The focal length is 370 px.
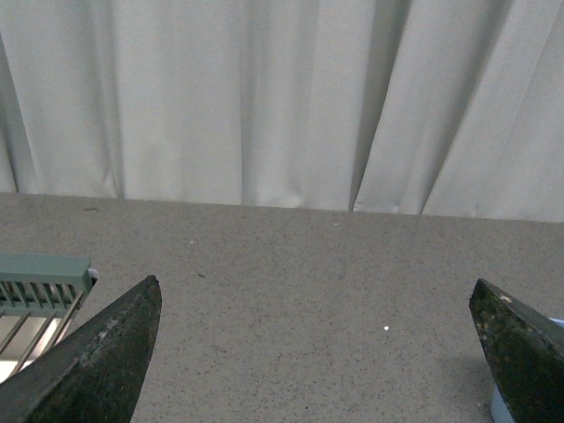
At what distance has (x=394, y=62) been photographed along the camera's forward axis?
0.517 meters

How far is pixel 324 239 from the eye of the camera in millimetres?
585

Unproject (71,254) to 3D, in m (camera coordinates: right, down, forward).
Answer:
(-0.298, 0.061, 0.518)

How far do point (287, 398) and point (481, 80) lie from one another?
49.1 centimetres

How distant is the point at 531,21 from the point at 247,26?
376 millimetres

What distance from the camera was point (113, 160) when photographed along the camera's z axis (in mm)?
632

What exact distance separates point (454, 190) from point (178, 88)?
47.8 centimetres

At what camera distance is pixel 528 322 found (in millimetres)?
79

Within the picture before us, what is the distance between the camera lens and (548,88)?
552 mm

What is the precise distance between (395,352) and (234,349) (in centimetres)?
18.0

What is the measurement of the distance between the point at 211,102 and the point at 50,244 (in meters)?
0.314

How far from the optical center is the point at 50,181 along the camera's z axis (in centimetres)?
62.8

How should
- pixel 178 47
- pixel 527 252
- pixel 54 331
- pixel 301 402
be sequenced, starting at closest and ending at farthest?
pixel 301 402
pixel 54 331
pixel 178 47
pixel 527 252

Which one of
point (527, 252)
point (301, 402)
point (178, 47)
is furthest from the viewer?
point (527, 252)

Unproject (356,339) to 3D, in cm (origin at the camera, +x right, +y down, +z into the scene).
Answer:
(8.6, 14.8, 42.4)

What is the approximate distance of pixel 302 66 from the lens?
0.532 m

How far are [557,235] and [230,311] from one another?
585 mm

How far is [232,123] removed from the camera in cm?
57.7

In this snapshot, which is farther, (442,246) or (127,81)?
(442,246)

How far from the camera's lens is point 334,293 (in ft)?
1.590

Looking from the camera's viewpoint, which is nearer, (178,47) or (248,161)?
(178,47)

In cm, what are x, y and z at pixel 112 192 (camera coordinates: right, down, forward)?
(-30.3, -3.4, 66.0)

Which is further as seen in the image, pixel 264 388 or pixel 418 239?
pixel 418 239
